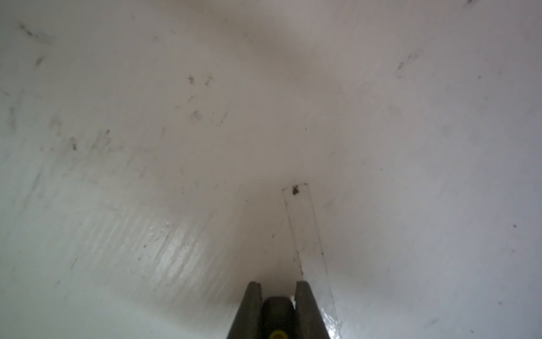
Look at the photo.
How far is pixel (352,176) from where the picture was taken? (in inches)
3.7
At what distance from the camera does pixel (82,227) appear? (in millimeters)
89
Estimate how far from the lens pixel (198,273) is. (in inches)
3.7
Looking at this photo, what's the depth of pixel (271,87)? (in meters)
0.090
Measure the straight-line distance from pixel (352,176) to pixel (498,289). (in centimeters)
9.8
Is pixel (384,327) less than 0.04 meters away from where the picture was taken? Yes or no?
no
